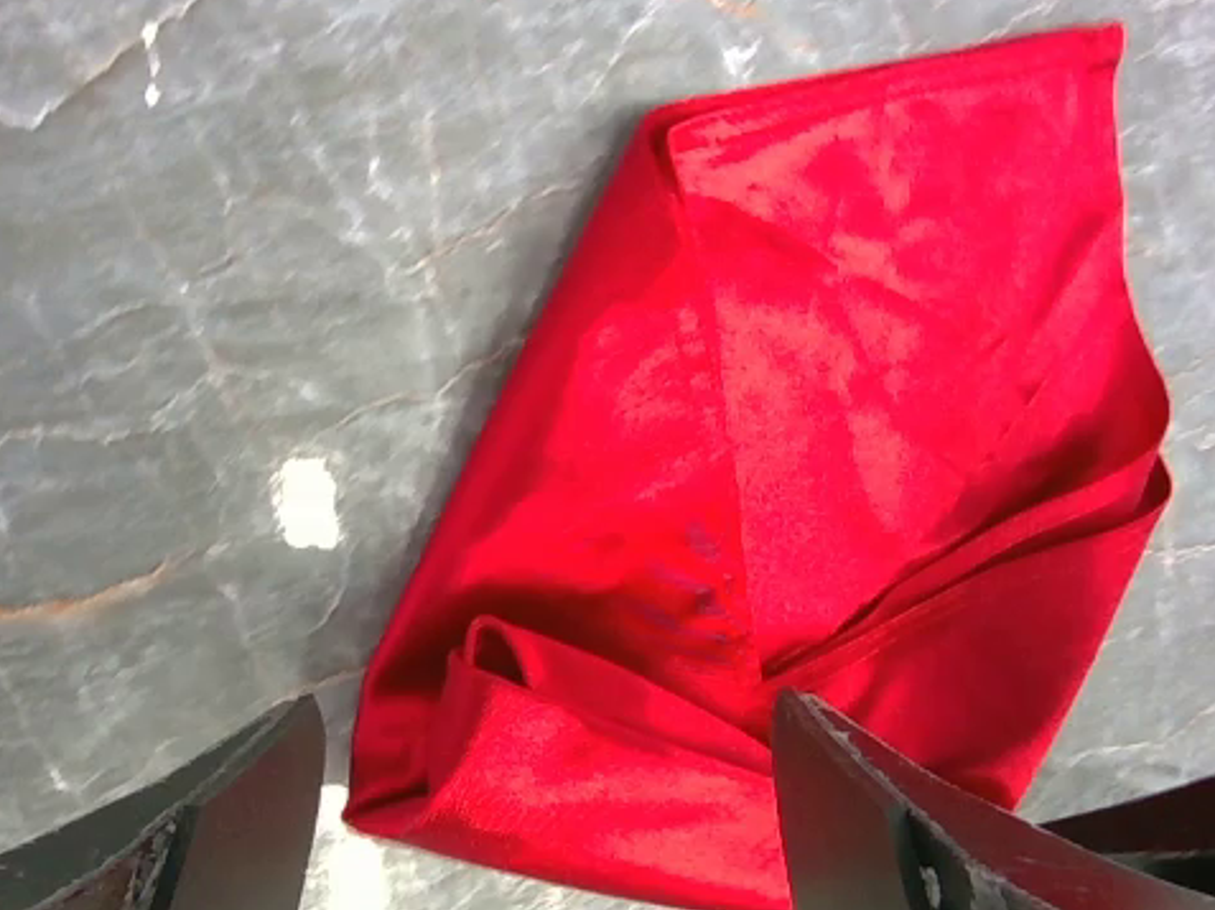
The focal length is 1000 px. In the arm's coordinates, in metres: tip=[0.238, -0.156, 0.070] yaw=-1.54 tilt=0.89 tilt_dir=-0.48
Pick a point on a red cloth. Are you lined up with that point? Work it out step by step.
Red cloth: pixel (829, 421)
Going straight down, the gripper lands at: (394, 656)
Offset right in the picture ≈ 0.119 m
Offset up in the picture ≈ 0.048 m
Picture right, in the arm's axes = (cos(yaw), sin(yaw)) = (cos(-1.54), sin(-1.54)) = (0.031, -1.000)
Picture up, in the arm's axes = (-sin(yaw), cos(yaw)) = (1.000, 0.031)
Move = offset right × picture right + offset up × picture up = 0.119 × (0.031, -1.000) + 0.048 × (1.000, 0.031) = (0.052, -0.118) m
Target = tip + move = (0.238, -0.156) + (0.052, -0.118) = (0.290, -0.274) m
Length of the move = √(0.052² + (-0.118)²) = 0.129 m
Lined up (within 0.02 m)? 0.129 ≥ 0.02, so no
